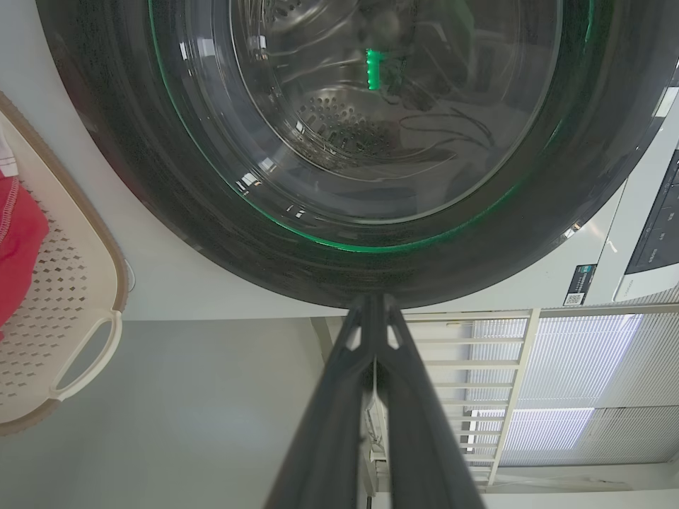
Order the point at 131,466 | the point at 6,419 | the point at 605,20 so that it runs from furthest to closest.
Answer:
1. the point at 131,466
2. the point at 6,419
3. the point at 605,20

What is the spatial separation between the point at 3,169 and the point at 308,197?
31.0 cm

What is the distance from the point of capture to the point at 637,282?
0.40 metres

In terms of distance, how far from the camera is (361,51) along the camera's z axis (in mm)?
332

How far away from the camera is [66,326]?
17.08 inches

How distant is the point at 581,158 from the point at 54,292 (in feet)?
2.02

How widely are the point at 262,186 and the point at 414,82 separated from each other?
0.18 metres

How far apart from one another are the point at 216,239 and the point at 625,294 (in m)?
0.51

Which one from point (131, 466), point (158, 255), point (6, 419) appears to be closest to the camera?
point (6, 419)

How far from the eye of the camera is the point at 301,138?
38.4cm

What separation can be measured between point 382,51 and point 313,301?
0.886 ft

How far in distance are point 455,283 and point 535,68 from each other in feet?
0.70

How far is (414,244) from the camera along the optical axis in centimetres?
36.8

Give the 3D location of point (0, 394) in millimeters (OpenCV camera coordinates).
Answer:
(-344, 142, 360)

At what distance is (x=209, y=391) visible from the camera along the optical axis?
88.2 centimetres

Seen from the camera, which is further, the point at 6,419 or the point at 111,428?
the point at 111,428

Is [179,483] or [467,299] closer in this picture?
[467,299]

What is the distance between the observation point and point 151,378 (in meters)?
0.70

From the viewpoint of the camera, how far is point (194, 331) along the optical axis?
849 mm

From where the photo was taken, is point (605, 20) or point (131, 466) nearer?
point (605, 20)

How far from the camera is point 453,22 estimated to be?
0.969ft

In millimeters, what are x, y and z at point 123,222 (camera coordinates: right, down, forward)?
(-260, -38, 443)

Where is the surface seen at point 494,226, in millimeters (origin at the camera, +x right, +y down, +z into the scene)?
(159, -28, 337)
